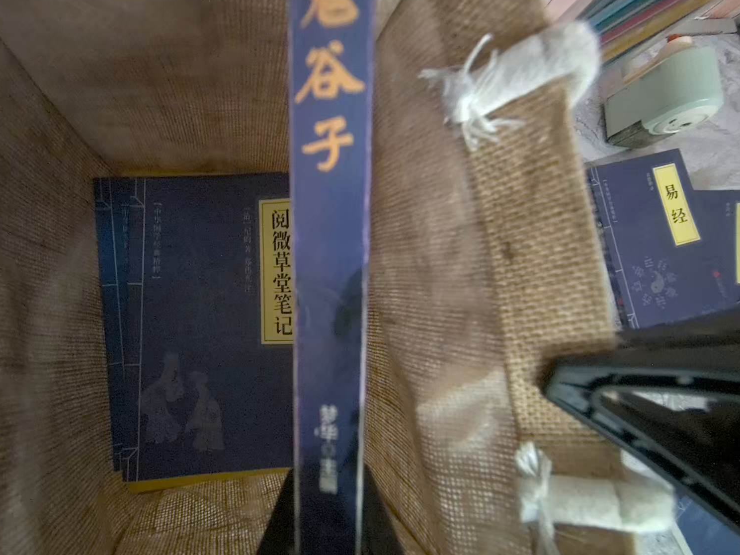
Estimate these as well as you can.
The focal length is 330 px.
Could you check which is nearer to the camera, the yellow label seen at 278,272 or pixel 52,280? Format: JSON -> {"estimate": "pixel 52,280"}
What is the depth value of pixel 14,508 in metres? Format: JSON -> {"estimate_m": 0.118}
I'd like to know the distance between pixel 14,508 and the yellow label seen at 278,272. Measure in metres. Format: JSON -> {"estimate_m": 0.171}
